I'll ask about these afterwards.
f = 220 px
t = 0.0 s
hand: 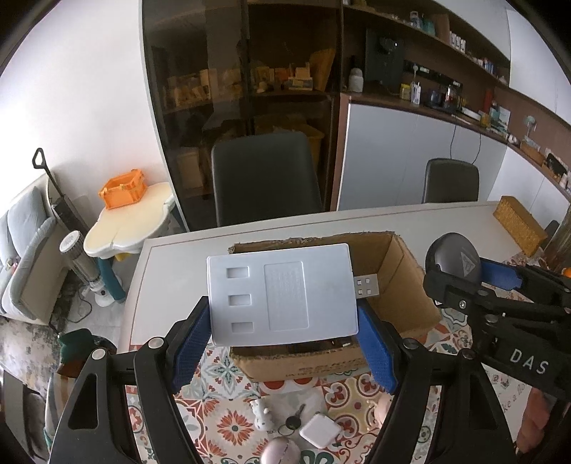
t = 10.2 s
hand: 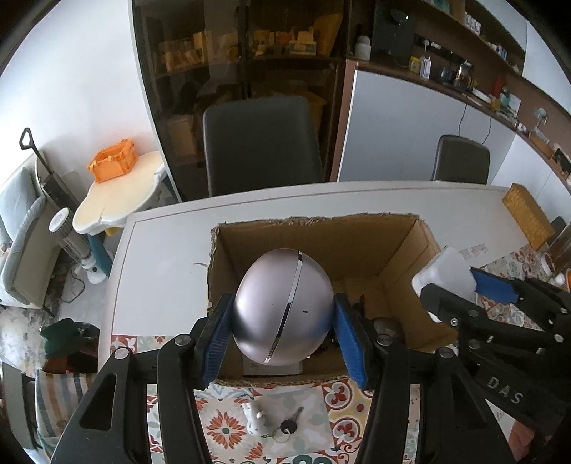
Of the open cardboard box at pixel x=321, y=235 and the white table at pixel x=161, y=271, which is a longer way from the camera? It would be the white table.
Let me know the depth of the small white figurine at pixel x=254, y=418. It's about 201 mm away.
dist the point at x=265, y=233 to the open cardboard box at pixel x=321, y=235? That's roughly 60 mm.
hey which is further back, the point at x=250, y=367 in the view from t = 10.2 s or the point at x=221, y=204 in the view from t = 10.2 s The point at x=221, y=204 in the view from t = 10.2 s lies farther out.
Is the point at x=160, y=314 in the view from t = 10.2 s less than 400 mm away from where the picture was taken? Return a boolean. true
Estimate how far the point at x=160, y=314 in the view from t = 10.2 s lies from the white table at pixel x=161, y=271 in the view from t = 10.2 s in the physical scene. 82 mm or so.
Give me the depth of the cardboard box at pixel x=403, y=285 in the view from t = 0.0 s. 271 mm.
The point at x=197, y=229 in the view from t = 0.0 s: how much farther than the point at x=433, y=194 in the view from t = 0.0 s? Around 660 mm deeper.
